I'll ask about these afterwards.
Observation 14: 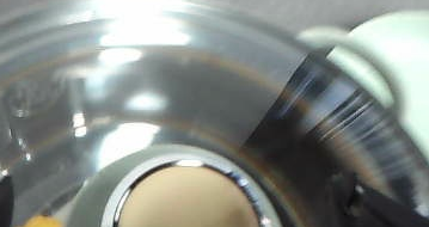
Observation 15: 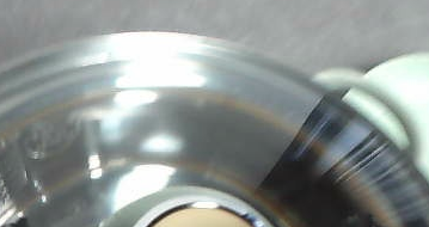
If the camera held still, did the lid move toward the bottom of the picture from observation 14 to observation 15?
yes
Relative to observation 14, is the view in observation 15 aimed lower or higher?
higher
